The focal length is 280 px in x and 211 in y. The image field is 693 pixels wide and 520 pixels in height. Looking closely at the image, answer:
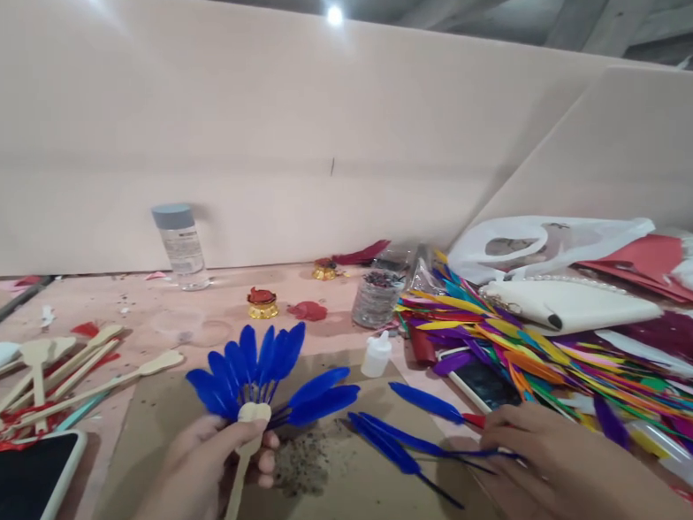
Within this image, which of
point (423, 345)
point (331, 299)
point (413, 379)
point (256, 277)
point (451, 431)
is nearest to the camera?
point (451, 431)

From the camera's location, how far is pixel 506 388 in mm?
363

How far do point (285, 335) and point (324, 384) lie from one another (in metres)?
0.081

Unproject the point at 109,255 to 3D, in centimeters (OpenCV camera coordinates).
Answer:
(-47.2, -1.1, 52.1)

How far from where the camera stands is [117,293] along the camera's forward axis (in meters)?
0.475

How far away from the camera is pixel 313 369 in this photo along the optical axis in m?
0.356

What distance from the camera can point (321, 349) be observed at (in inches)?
15.70

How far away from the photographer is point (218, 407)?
9.40 inches

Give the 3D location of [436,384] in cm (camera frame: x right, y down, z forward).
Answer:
(11.4, 21.3, 36.2)

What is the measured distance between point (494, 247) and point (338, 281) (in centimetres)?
39.5

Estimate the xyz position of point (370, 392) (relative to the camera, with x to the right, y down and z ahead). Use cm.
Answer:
(2.9, 21.4, 33.4)

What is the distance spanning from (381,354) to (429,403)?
9.8 cm

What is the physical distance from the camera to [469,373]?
37.6cm

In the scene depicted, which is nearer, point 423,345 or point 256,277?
point 423,345

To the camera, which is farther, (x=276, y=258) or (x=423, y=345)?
(x=276, y=258)

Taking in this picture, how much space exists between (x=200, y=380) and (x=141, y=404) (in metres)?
0.099

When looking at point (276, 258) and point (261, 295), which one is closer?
point (261, 295)

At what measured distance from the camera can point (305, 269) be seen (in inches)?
25.18

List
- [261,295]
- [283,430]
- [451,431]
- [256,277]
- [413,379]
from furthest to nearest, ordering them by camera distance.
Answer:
[256,277]
[261,295]
[413,379]
[451,431]
[283,430]

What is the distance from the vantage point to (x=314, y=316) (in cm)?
46.4

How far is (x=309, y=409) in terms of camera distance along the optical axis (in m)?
0.251

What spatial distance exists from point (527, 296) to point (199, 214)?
60.3 centimetres

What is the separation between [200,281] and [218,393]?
13.28 inches
